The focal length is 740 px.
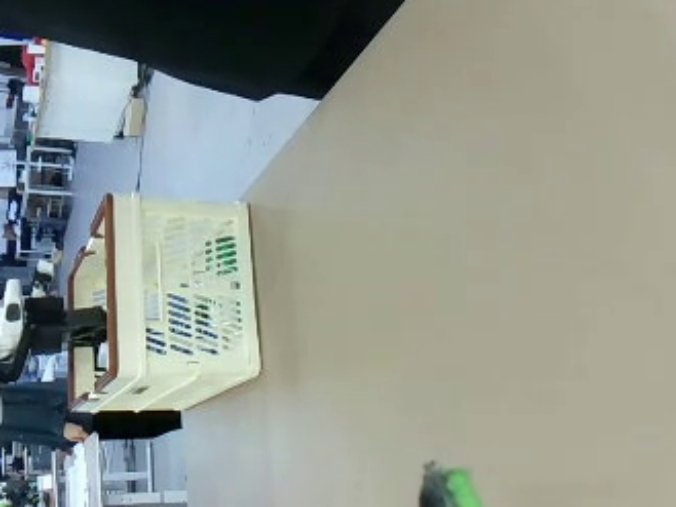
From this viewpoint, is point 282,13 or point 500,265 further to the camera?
point 282,13

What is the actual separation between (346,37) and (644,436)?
56.0cm

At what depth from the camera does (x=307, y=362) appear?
2.787 ft

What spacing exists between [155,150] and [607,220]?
14.061ft

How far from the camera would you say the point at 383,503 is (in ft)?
2.256

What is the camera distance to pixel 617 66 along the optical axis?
0.465 m

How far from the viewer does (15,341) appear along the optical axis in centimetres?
105.1

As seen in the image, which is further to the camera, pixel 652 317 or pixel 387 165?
pixel 387 165

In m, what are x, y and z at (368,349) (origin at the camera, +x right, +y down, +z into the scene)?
(0.031, 0.095, 0.735)

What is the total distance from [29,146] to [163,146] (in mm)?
1430

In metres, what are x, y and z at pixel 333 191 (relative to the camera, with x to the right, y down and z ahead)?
(-0.004, -0.068, 0.819)

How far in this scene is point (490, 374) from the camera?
0.567 m

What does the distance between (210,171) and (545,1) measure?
122.67 inches

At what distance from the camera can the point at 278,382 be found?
92.5 cm

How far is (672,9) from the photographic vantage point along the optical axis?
1.383ft

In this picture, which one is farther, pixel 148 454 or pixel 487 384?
pixel 148 454

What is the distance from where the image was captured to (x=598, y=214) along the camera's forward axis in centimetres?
47.9

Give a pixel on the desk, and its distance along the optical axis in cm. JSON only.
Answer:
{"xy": [607, 245], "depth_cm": 47.1}
